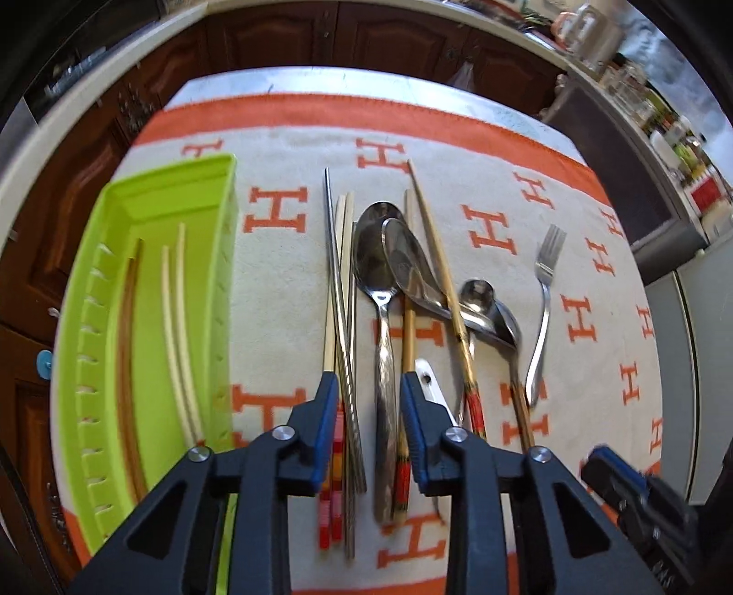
The estimated distance from the large steel spoon @ column 375, row 265 to point column 160, row 219 is 0.18 m.
Relative to the camera, the large steel spoon @ column 375, row 265 sits at a depth of 0.17 m.
Between point column 206, row 230 and point column 515, row 103, the object deeper in the scene is point column 515, row 103.
The depth of point column 451, row 231 is 0.21 m.
